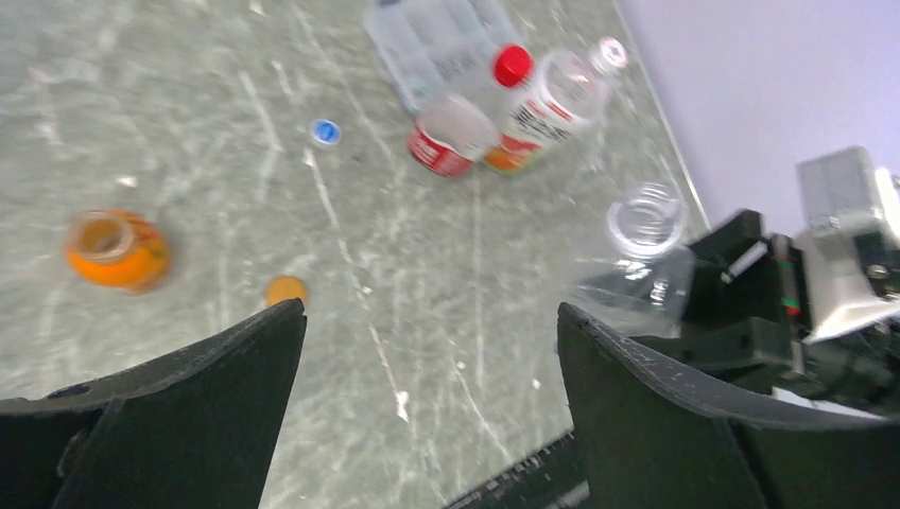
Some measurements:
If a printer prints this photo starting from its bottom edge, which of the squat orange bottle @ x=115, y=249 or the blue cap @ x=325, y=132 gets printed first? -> the squat orange bottle
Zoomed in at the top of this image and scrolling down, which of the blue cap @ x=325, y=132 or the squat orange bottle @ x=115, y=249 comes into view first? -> the blue cap
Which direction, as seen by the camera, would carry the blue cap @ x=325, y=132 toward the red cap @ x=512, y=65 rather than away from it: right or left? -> right
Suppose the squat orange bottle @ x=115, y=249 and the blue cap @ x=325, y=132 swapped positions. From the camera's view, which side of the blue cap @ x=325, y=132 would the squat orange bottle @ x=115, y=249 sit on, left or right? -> right
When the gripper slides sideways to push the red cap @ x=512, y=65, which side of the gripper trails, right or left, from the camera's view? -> left
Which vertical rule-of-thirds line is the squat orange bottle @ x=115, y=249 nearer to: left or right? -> left
